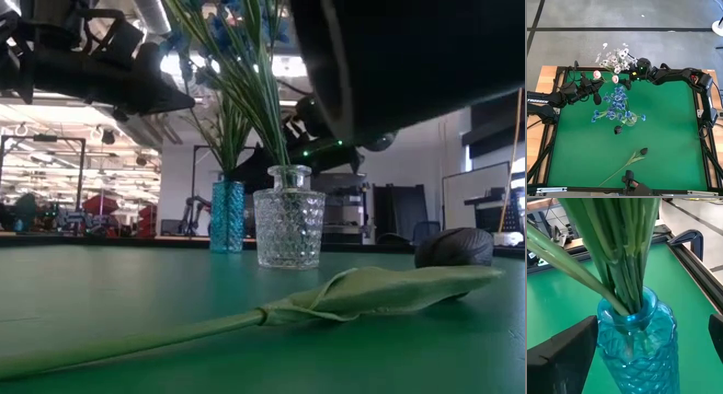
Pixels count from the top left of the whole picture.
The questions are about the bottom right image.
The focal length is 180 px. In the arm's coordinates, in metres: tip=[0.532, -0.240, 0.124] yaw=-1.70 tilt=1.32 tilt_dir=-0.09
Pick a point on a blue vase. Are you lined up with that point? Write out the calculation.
Blue vase: pixel (635, 344)
Going straight down, the gripper lands at: (652, 324)
Error right in the picture: about -0.011 m
Error up in the picture: about -0.008 m
Picture right, in the arm's axes = (cos(yaw), sin(yaw)) = (cos(-1.70), sin(-1.70)) = (-0.129, -0.992)
Picture up, in the arm's axes = (-sin(yaw), cos(yaw)) = (0.992, -0.129)
Move = error right * picture right + error up * picture up = -0.011 * (-0.129, -0.992) + (-0.008) * (0.992, -0.129) = (-0.007, 0.012) m
Target = tip + move = (0.532, -0.240) + (-0.007, 0.012) = (0.525, -0.228) m
Distance to move = sqrt((-0.007)^2 + 0.012^2) = 0.014 m
Lined up (within 0.02 m)? 0.014 < 0.02, so yes
